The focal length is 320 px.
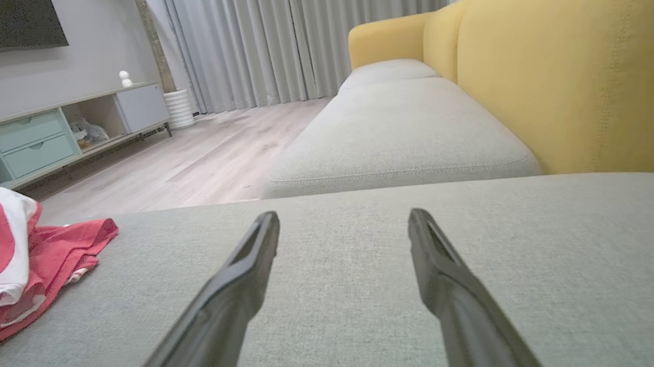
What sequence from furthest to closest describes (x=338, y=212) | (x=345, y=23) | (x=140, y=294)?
(x=345, y=23) > (x=338, y=212) > (x=140, y=294)

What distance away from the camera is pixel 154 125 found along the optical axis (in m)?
2.752

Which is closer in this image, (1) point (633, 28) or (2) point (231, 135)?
(1) point (633, 28)

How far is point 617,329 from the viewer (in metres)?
0.186

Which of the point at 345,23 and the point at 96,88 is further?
the point at 345,23

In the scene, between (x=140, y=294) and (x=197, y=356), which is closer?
(x=197, y=356)

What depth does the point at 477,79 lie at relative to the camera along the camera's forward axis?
43.49 inches

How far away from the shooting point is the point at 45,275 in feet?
1.080

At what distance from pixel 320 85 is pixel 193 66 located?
146.6 cm

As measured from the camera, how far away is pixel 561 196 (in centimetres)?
34.7

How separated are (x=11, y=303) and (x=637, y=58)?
30.87 inches

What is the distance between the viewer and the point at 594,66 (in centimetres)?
47.6

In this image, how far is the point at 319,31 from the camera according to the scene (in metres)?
3.418

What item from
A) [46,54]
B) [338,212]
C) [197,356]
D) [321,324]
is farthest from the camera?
[46,54]

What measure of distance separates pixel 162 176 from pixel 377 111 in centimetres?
153.1

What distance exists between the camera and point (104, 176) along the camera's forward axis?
2152 millimetres

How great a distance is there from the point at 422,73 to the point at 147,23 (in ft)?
8.626

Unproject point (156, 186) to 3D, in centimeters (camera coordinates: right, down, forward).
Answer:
(-92.4, 1.7, 177.8)

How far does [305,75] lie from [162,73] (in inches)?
55.70

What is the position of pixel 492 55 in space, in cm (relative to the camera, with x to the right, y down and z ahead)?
(49.2, -38.1, 94.2)

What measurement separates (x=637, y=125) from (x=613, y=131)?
0.030 m

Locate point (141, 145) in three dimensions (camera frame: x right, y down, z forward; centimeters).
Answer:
(-161.6, -33.2, 286.7)

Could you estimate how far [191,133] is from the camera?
9.916 feet
